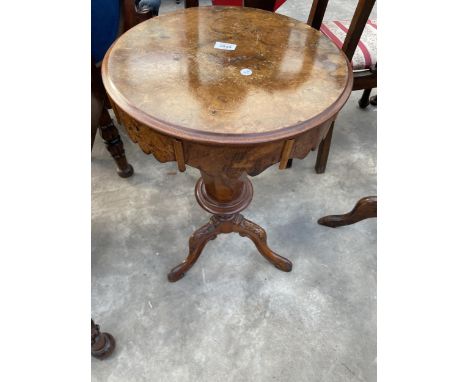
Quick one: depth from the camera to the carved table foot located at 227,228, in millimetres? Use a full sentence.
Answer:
The estimated depth of the carved table foot located at 227,228 from the camera is 1105 mm.
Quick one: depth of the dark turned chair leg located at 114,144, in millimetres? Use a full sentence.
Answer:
The estimated depth of the dark turned chair leg located at 114,144 from the camera is 1275 mm.
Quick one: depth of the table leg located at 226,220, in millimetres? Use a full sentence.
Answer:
The estimated depth of the table leg located at 226,220 from the camera is 1090 mm.
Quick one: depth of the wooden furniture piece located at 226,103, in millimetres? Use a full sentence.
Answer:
The estimated depth of the wooden furniture piece located at 226,103 from the camera is 759 mm.
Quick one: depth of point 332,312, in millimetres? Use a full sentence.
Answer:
The estimated depth of point 332,312 from the camera is 1087 mm.
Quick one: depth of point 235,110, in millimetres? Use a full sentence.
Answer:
The estimated depth of point 235,110 from the camera is 748 mm.
